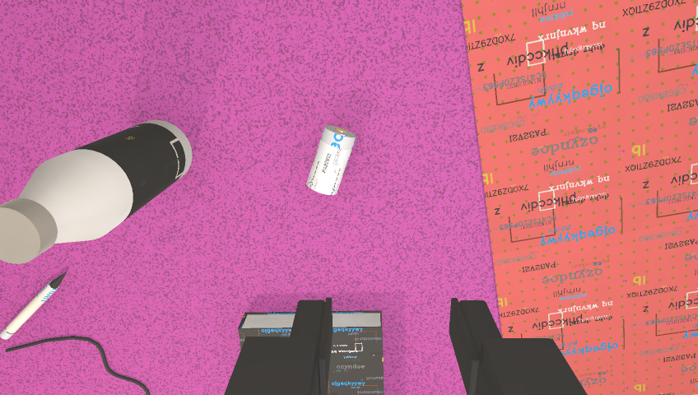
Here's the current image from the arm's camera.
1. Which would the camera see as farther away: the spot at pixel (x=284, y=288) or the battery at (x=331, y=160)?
Looking at the spot at pixel (x=284, y=288) and the battery at (x=331, y=160), the one further back is the spot at pixel (x=284, y=288).
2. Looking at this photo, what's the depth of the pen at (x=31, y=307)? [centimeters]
As far as I can tell, the pen at (x=31, y=307) is 42.7 cm from the camera.
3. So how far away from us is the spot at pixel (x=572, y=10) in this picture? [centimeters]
The spot at pixel (x=572, y=10) has a depth from the camera of 94.9 cm.
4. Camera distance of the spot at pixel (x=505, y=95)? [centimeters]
As far as I can tell, the spot at pixel (x=505, y=95) is 101.2 cm from the camera.
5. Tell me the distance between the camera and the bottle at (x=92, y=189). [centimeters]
The estimated depth of the bottle at (x=92, y=189) from the camera is 25.4 cm.
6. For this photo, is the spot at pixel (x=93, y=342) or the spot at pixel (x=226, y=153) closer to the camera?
Of the spot at pixel (x=93, y=342) and the spot at pixel (x=226, y=153), the one in front from the camera's view is the spot at pixel (x=226, y=153).
